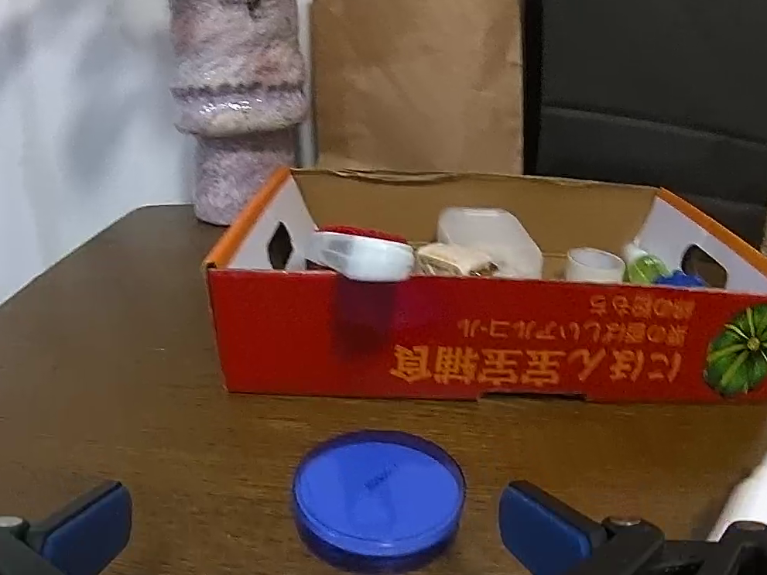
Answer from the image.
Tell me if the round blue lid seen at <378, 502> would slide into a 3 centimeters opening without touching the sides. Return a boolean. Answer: False
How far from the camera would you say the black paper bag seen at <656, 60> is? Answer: 41.2 centimeters.
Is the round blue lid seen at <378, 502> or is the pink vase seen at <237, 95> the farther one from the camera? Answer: The pink vase.
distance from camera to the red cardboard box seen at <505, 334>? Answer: 26.8 centimeters.
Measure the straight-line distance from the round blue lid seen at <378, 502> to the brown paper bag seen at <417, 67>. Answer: 44.2 centimeters.
